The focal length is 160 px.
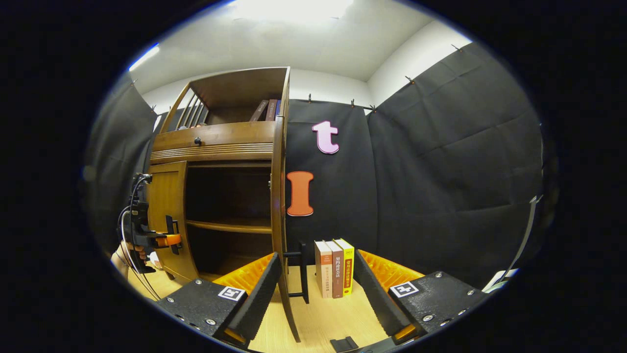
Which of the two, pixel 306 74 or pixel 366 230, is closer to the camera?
pixel 366 230

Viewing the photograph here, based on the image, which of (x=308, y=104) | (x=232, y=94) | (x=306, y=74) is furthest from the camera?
(x=306, y=74)

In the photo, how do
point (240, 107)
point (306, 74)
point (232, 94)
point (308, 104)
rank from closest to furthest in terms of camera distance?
point (232, 94)
point (240, 107)
point (308, 104)
point (306, 74)

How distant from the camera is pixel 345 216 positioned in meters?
1.079

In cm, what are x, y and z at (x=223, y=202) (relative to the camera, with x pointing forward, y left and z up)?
(81.3, 54.8, -15.2)

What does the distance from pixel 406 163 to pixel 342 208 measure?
0.575 metres

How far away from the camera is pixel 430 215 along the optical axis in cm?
69.3

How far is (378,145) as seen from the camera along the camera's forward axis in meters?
1.201

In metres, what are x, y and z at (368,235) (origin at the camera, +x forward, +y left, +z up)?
(1.069, -0.407, -0.470)

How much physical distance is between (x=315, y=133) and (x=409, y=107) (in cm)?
76.5

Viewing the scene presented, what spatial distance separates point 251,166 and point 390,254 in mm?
1082

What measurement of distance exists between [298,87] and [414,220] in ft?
7.605

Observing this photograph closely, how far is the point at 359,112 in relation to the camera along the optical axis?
1320 millimetres

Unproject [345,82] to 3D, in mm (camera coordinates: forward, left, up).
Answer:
(2147, -515, 1884)

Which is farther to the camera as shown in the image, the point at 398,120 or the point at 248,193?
the point at 398,120

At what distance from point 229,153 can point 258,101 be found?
681 millimetres

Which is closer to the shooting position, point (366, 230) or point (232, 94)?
point (232, 94)

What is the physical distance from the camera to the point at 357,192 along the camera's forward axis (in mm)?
1127

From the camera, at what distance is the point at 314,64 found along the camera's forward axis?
198.6 cm

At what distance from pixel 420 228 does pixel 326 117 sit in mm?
1179

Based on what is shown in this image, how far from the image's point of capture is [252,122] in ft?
1.629

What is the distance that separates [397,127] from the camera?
1.009m

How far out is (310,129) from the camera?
1176mm
